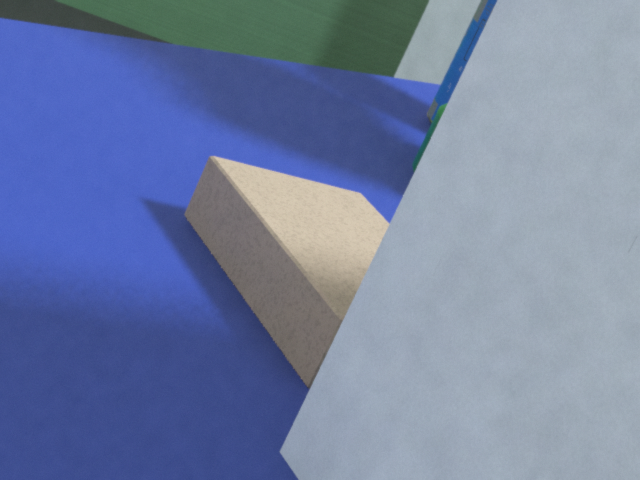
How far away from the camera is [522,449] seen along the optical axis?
0.946ft

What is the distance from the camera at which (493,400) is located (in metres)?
0.30

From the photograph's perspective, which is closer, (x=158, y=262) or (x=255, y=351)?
(x=255, y=351)

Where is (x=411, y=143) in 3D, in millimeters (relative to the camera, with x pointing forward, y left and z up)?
(700, -45, 47)

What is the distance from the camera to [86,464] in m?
0.32

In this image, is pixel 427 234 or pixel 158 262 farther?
pixel 158 262

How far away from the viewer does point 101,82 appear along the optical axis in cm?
57.6

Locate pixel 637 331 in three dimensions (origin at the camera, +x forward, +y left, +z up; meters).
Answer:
(0.269, -0.059, -0.017)

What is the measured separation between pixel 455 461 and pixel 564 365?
3.6cm

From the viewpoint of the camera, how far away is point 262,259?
0.43 m

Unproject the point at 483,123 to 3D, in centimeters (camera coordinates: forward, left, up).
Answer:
(31.6, -3.6, 2.6)

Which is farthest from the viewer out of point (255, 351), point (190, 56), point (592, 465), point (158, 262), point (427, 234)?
point (190, 56)

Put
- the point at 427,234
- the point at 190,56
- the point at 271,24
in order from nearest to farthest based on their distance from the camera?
the point at 427,234 < the point at 190,56 < the point at 271,24

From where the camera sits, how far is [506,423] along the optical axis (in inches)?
11.55

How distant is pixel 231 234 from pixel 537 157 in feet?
0.55

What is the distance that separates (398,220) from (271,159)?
248 mm

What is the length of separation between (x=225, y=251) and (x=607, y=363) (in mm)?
196

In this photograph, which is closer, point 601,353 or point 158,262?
point 601,353

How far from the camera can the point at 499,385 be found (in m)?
0.30

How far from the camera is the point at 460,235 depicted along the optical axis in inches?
12.42

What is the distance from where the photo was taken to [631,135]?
27.9cm

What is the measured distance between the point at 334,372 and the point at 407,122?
1.327ft

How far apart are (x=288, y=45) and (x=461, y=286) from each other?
11.350 ft
